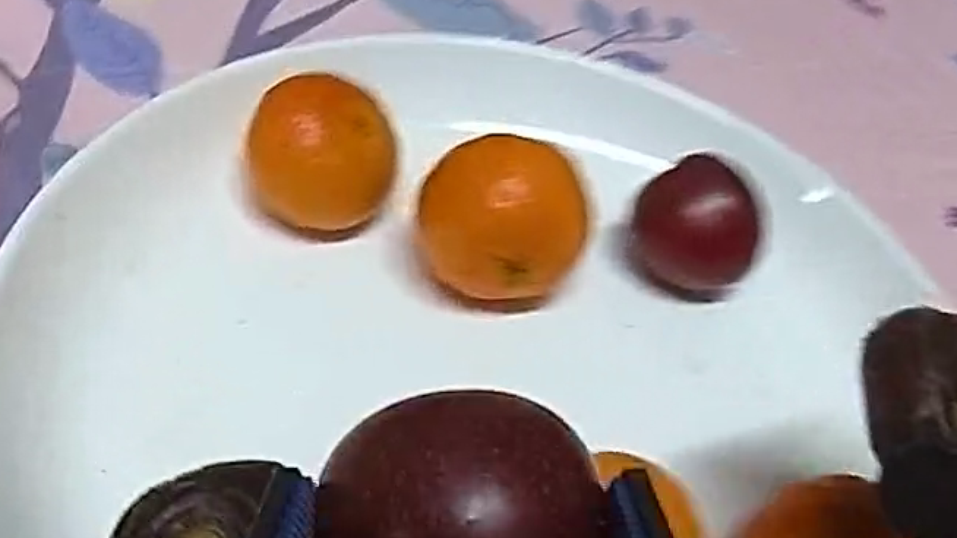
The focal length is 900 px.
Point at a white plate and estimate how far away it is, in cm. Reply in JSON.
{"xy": [148, 331], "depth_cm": 21.0}
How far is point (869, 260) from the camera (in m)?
0.255
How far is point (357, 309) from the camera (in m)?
0.233
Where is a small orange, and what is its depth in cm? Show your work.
Pixel: (319, 152)
Endpoints: (320, 73), (320, 234)
Size in pixels = 234 − 73 = 161 px
Actual size ≈ 4.3 cm
Distance = focal length × actual size / size in pixels = 900 × 4.3 / 161 = 24.0 cm
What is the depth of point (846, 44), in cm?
40.5
